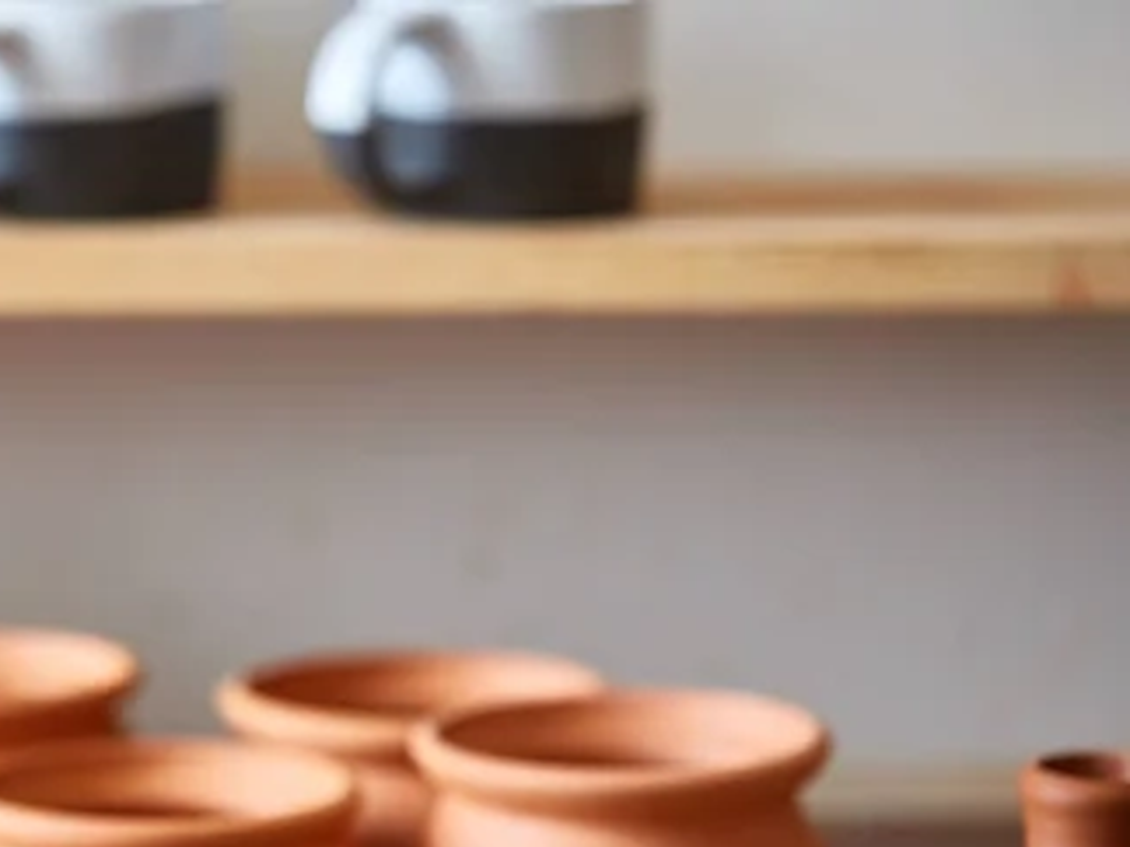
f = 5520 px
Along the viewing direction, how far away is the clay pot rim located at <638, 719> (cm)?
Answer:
156 cm
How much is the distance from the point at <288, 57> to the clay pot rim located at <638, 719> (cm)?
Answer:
29 cm
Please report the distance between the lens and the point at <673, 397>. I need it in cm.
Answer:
176 cm
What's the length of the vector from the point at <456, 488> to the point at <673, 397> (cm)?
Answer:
7 cm
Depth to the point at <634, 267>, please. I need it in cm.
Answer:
156 cm
